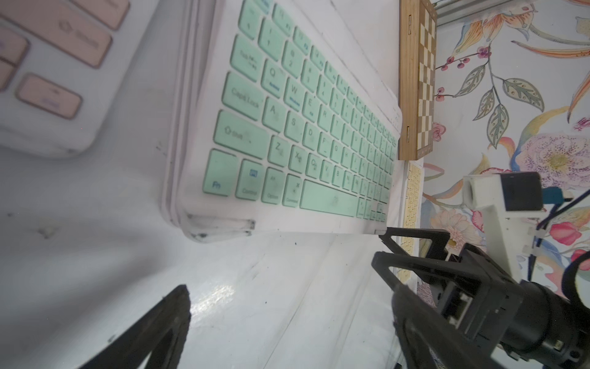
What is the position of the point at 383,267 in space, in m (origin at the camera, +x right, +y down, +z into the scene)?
(0.081, 0.073, 0.185)

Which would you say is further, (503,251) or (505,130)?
(505,130)

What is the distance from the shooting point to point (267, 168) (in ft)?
0.37

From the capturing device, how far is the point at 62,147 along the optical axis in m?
0.08

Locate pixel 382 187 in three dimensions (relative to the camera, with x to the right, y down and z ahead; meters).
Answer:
(0.106, 0.008, 0.244)

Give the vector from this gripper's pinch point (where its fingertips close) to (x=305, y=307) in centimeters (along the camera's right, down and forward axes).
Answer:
(1.2, 6.3, 10.3)

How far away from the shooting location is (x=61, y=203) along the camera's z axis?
0.08m

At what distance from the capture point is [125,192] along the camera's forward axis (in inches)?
3.65

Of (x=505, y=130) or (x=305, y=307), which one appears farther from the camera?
(x=505, y=130)

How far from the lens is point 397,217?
392 mm

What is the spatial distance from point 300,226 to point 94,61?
0.12 metres

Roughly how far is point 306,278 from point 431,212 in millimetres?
540

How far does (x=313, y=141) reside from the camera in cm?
14.0

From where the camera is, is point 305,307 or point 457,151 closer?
point 305,307

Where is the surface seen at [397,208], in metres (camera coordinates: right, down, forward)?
(0.199, 0.051, 0.392)

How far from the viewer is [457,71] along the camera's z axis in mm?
507

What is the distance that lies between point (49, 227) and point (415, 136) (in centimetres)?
40.7

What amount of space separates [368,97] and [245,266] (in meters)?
0.17

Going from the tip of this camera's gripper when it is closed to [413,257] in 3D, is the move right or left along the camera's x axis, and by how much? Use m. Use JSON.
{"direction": "right", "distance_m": 0.104}

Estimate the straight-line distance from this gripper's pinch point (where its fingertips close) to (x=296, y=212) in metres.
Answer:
0.05

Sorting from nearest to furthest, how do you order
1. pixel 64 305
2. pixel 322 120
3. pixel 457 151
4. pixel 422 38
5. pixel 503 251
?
pixel 64 305 < pixel 322 120 < pixel 503 251 < pixel 422 38 < pixel 457 151

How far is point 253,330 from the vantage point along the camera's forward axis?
0.15 meters

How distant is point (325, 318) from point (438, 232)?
0.17 meters

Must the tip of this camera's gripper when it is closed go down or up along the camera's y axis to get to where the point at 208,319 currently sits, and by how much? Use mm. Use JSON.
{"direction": "down", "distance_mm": 30}

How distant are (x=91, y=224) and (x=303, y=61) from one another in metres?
0.13

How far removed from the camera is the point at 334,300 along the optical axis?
0.24 metres

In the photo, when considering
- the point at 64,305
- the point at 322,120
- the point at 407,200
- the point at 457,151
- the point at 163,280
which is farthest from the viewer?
the point at 457,151
